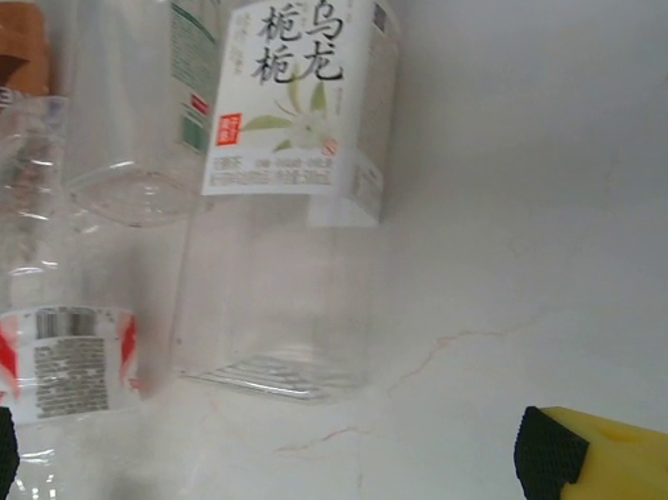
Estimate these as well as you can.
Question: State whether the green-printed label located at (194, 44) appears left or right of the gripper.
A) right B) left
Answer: B) left

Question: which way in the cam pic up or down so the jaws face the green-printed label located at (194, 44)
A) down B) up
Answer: B) up

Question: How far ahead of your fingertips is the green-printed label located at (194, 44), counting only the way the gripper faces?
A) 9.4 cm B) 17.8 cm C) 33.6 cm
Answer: B) 17.8 cm

